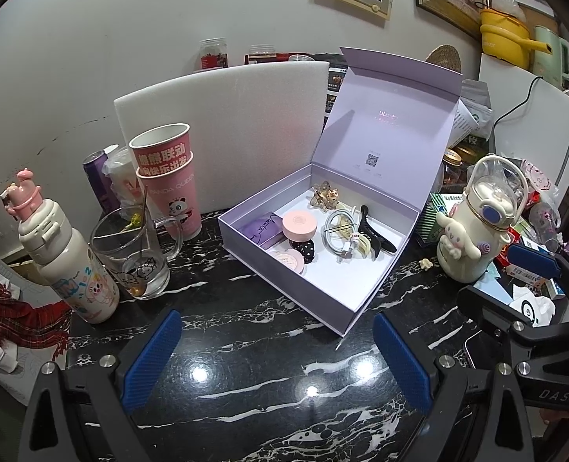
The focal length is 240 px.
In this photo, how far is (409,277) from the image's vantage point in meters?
0.32

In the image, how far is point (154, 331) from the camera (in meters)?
0.08

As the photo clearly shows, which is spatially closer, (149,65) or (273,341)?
(273,341)

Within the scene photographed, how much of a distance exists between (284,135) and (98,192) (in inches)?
14.94

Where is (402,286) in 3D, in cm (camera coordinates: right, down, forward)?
(17.0, 7.7, 30.9)

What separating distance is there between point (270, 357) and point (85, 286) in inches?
9.44

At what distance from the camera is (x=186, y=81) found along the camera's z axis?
0.897 ft

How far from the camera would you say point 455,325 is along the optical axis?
0.25m

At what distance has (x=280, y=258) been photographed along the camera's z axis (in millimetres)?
329

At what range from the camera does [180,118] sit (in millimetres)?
306

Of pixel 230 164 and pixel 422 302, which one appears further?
pixel 230 164

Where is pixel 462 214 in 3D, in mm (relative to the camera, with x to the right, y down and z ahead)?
(248, -26, 268)

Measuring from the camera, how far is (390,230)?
0.39 metres

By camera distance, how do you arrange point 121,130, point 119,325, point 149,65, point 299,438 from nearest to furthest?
point 299,438 → point 119,325 → point 121,130 → point 149,65

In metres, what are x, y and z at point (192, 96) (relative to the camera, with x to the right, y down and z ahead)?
(-0.131, -0.197, 0.290)

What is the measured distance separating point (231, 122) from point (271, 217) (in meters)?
0.17

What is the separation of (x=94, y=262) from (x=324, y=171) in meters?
0.40

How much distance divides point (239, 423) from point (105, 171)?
44.3 centimetres

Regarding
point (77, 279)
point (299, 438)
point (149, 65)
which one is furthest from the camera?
point (149, 65)

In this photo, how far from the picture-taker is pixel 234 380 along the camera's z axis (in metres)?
0.22

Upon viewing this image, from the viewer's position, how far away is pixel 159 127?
0.30 m

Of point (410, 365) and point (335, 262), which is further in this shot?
point (335, 262)

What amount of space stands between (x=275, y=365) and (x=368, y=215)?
0.979 ft
